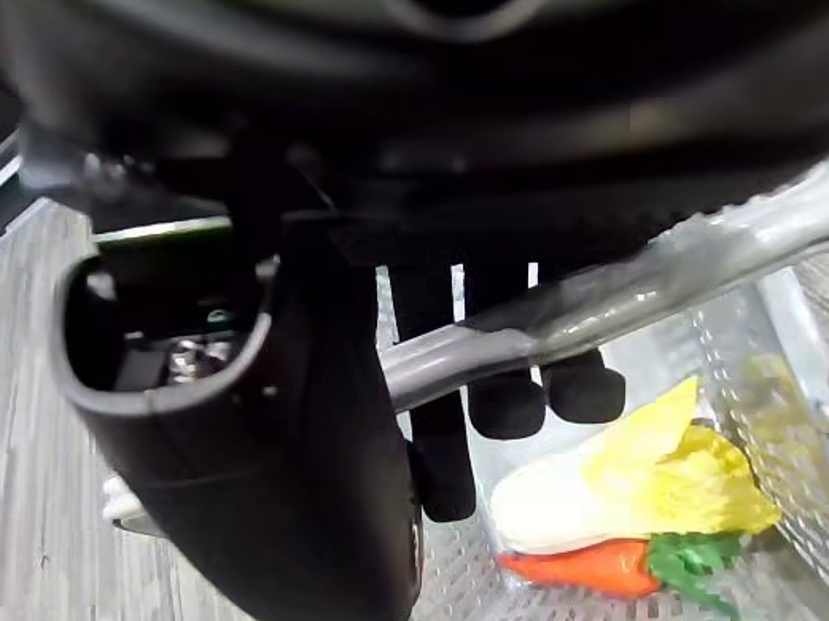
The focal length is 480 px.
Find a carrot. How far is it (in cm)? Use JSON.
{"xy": [608, 567], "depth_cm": 35.0}
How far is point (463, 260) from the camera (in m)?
0.061
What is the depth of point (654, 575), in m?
0.333
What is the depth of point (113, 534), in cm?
93.4
